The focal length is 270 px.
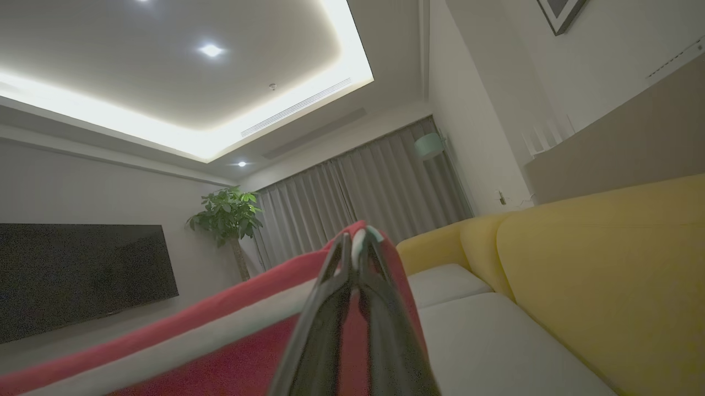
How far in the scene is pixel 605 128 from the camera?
77.2 cm

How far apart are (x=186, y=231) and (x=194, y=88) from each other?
4.786 ft

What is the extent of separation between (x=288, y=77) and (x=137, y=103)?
54.31 inches

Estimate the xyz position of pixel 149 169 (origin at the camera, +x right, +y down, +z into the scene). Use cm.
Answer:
(-211.6, -53.6, 277.8)

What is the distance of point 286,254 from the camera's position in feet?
12.63

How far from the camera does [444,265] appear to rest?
2500 mm

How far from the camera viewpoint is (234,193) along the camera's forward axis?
3.26 meters

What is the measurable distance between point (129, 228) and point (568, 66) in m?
3.19

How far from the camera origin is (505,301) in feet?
3.63

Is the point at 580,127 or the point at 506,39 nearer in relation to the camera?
the point at 580,127

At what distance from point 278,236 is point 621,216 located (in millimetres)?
3786

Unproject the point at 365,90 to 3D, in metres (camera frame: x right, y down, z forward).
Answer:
(0.136, -1.437, 2.986)

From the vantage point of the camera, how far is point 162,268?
242.2 cm

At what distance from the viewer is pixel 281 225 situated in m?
3.91

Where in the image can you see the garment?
(220, 341)

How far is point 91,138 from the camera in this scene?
2.24 m

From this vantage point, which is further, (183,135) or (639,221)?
(183,135)

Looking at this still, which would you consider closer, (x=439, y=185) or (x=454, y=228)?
(x=454, y=228)
